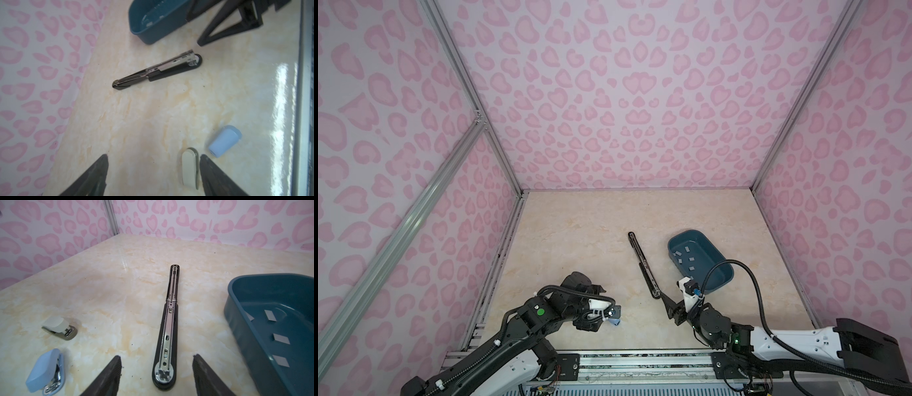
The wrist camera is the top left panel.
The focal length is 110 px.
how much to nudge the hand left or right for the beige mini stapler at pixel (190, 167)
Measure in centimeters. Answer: 6.9 to the right
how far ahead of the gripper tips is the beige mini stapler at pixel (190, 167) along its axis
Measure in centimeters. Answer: 6.0
